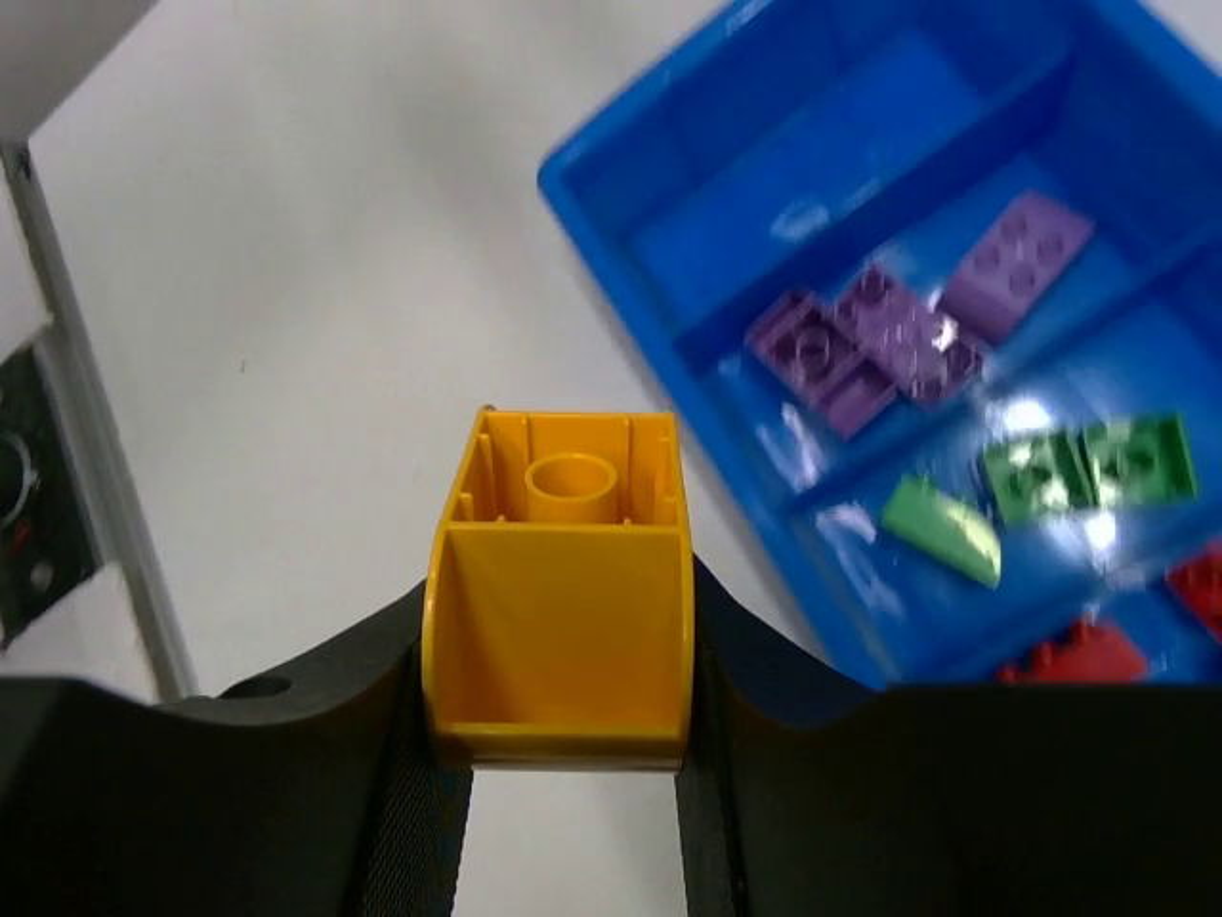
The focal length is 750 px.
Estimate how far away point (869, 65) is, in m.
0.348
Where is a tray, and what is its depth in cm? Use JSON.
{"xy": [812, 144], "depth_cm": 35.4}
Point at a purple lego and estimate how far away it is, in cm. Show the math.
Position in the image: (1037, 237)
Edges: (963, 324), (1063, 206)
Apparent size = sqrt((1063 - 963)^2 + (324 - 206)^2) = 155 px
Real size: about 5.8 cm
Depth = focal length * real size / apparent size = 750 * 5.8 / 155 = 28.1 cm
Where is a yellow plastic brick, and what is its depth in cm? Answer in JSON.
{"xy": [558, 644], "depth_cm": 10.0}
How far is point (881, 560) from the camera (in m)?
0.319
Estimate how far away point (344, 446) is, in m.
0.444
